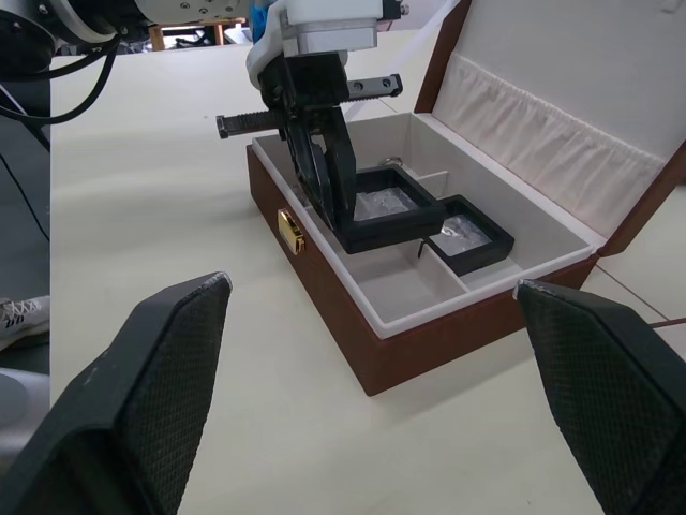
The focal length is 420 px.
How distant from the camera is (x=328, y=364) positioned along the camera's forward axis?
0.257 metres

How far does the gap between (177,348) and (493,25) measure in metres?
0.374

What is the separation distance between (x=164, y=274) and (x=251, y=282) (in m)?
0.065

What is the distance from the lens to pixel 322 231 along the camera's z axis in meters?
0.299

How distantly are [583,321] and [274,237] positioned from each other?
0.917 feet

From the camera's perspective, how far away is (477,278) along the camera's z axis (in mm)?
313

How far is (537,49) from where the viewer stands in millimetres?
312

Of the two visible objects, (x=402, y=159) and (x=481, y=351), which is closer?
(x=481, y=351)

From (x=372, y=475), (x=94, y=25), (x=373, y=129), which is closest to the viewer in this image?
(x=372, y=475)

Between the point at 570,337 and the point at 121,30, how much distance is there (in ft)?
1.136

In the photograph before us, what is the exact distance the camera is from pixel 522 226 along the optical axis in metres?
0.311

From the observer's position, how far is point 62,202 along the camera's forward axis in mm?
358

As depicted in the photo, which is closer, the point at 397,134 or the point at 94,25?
the point at 94,25

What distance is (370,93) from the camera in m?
0.277

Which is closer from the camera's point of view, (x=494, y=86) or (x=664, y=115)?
(x=664, y=115)

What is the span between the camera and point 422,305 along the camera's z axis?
0.936 ft

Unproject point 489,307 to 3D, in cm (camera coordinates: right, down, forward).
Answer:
(8.4, 3.0, 23.8)

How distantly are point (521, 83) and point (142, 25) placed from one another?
29.0 centimetres

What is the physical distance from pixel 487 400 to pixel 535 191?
17.2 cm

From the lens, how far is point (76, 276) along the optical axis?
0.977ft

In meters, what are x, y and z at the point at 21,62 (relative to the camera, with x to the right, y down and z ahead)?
(-0.222, -0.133, 0.285)

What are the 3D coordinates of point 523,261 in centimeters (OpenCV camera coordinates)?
(13.8, 0.5, 31.9)

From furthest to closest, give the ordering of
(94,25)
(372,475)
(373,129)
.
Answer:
(373,129), (94,25), (372,475)
